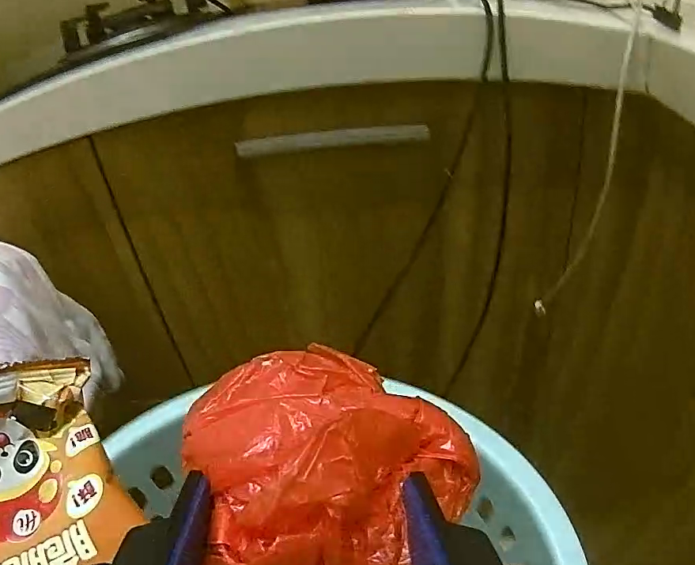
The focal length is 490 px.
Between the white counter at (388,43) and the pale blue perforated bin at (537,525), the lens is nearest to the pale blue perforated bin.
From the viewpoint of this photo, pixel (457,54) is 11.9 inches away.
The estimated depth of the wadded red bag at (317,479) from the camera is 4.0 inches.
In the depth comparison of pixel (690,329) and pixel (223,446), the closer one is pixel (223,446).
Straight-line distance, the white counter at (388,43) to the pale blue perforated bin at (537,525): 11.7 inches.
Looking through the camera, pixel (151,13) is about 21.5 inches away.
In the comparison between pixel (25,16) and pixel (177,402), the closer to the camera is pixel (177,402).
